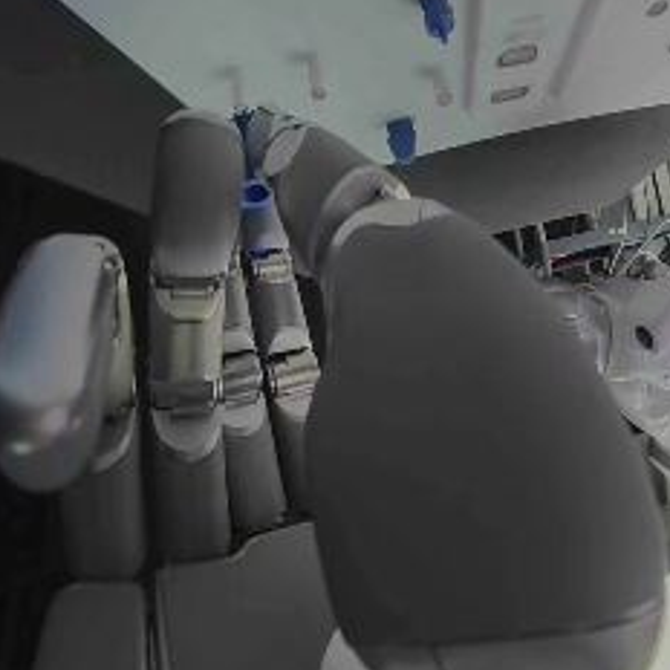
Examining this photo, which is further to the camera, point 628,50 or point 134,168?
point 134,168

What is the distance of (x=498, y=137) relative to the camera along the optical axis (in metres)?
0.295

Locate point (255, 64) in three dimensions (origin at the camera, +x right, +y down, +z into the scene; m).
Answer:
(-0.041, -0.107, 0.173)

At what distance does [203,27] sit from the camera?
14.2 cm

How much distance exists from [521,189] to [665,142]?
7.51 inches

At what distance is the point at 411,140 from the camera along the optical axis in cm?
24.4

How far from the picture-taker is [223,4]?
13.3 centimetres

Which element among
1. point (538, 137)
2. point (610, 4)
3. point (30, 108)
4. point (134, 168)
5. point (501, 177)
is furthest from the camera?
point (501, 177)

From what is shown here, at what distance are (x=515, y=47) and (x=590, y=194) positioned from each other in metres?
0.430

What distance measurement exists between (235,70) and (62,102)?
0.097 meters

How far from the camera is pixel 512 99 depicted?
0.720 ft

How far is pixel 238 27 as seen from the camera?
0.481ft

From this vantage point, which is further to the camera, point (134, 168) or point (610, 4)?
point (134, 168)

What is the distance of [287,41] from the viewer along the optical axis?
6.38 inches

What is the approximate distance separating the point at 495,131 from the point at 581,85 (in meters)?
0.079

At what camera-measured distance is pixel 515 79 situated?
7.78 inches

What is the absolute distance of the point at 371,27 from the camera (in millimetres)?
161

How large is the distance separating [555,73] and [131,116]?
26.2 cm

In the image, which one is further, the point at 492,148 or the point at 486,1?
the point at 492,148

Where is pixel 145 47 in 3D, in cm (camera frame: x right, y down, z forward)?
(-8.6, -10.1, 14.3)

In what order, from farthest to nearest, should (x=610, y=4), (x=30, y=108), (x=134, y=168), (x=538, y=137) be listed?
(x=538, y=137)
(x=134, y=168)
(x=30, y=108)
(x=610, y=4)

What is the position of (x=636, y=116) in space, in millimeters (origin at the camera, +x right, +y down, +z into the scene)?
(283, -158, 272)

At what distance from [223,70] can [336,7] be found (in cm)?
6.3
